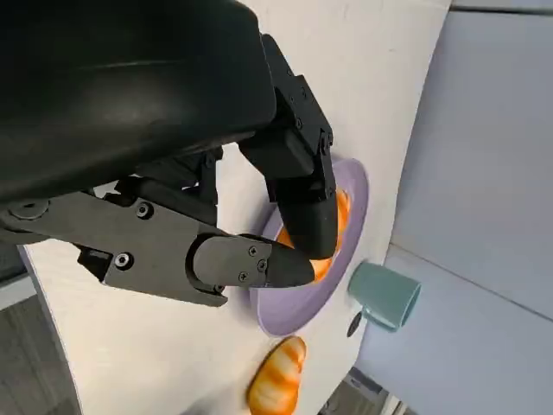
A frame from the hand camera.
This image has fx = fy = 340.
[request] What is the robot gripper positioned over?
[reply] A plate on the table
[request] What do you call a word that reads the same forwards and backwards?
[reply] A palindrome
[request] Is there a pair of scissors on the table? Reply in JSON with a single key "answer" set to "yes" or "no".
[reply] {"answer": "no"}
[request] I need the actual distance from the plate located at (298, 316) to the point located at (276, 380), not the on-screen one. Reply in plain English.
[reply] The point located at (276, 380) lies at a distance from the plate located at (298, 316) of about 0.083 metres.
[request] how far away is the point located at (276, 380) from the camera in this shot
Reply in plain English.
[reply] The point located at (276, 380) appears at a camera distance of 0.403 metres.
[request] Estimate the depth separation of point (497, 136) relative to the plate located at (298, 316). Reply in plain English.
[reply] Compared with the plate located at (298, 316), point (497, 136) is farther from the lens by 0.091 metres.
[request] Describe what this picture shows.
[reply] A black and grey robot gripper reaches over a white table holding a purple plate with an orange item on it, a bread-like orange and cream item, and a green cup lying on its side.
